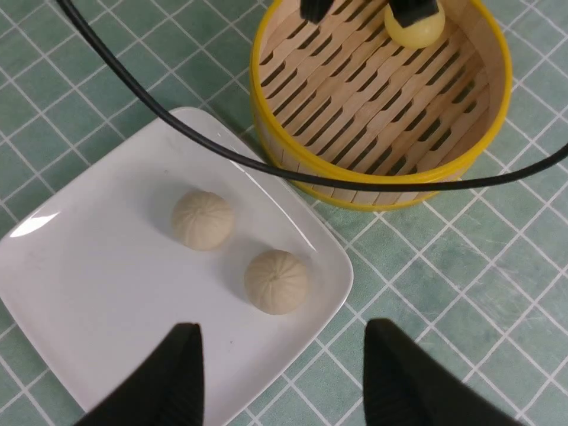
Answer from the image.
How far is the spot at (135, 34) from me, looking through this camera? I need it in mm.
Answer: 546 mm
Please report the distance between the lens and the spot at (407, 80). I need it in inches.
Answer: 20.0 in
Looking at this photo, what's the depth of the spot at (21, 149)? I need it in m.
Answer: 0.498 m
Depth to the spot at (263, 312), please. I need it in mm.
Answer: 441 mm
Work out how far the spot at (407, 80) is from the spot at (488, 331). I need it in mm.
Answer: 236 mm
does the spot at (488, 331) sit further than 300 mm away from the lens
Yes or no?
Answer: Yes
